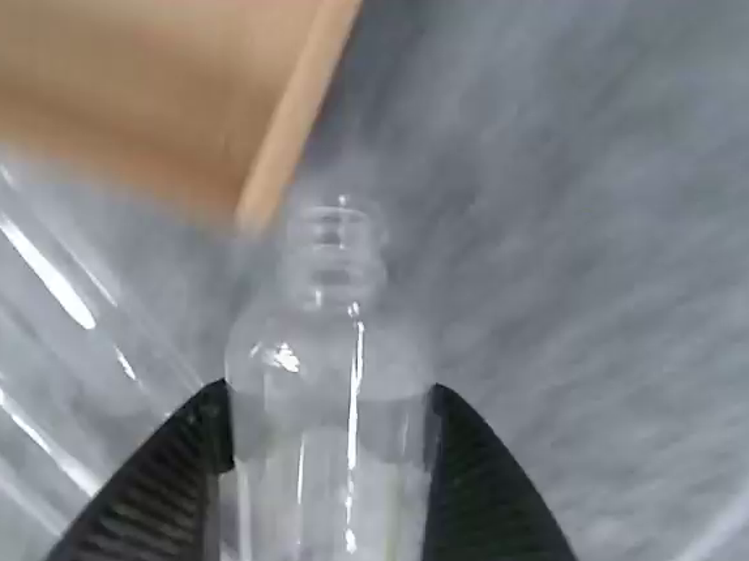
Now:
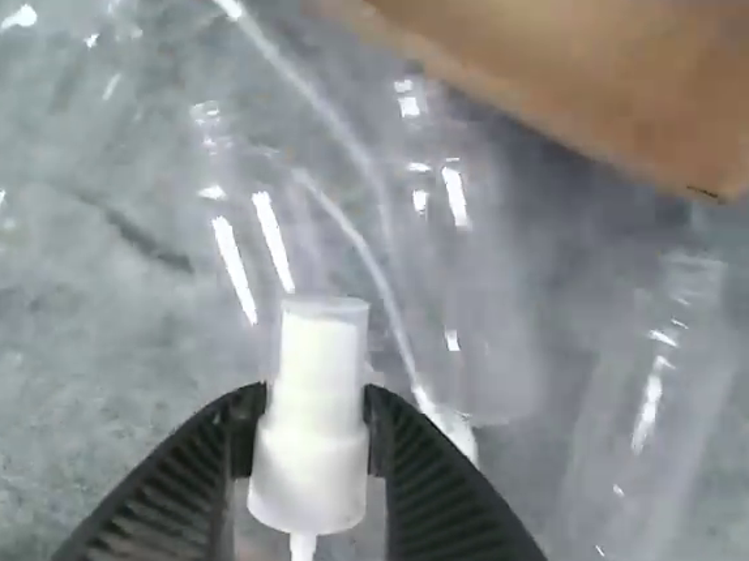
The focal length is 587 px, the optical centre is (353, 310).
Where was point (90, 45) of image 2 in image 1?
out of view
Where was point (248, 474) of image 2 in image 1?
on the gripper
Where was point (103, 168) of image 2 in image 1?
out of view
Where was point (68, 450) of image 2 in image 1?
out of view
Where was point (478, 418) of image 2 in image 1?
hidden
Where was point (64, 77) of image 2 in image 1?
out of view
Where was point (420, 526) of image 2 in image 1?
on the gripper
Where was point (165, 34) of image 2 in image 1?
out of view
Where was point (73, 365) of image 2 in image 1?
out of view
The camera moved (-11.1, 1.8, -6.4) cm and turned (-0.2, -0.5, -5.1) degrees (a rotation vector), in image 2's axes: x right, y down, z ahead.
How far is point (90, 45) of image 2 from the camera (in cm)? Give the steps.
Match in image 1: out of view, so can't triangulate
Depth: about 19.0 cm
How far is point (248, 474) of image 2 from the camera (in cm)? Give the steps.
Match in image 1: it moves with the camera, so can't triangulate
Depth: about 12.4 cm
